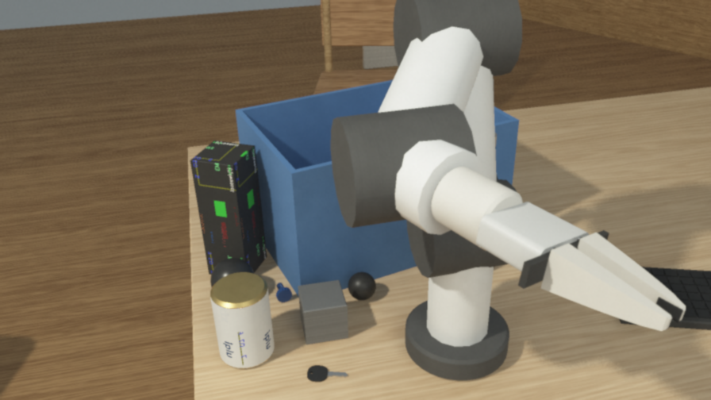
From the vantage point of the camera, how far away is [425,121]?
59.7 centimetres

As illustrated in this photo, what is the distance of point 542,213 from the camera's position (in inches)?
21.01

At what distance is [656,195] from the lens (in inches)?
49.06

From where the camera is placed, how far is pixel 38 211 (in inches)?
99.07

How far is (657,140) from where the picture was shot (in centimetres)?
145.7

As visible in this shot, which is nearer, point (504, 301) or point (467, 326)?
point (467, 326)

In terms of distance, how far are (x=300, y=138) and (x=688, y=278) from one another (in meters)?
0.664

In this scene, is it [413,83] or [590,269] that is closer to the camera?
[590,269]

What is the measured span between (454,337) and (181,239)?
165.8 cm

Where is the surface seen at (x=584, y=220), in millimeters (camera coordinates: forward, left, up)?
(1175, -412, -36)

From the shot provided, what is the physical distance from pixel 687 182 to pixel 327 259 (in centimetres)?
77.2

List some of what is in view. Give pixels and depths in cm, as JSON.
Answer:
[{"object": "can", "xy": [243, 320], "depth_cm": 82.7}, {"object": "block", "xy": [323, 312], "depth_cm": 88.6}, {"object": "bolt", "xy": [283, 293], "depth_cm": 98.2}, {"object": "box", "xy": [229, 203], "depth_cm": 97.2}]

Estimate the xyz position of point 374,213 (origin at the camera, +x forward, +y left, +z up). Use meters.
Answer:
(0.593, -0.017, -0.012)

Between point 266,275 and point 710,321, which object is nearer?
point 710,321

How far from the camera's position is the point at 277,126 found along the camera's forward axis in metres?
1.124

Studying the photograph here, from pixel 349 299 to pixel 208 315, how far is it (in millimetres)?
212

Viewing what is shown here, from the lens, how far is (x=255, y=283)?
2.795 feet

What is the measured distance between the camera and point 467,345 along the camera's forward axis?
33.43 inches
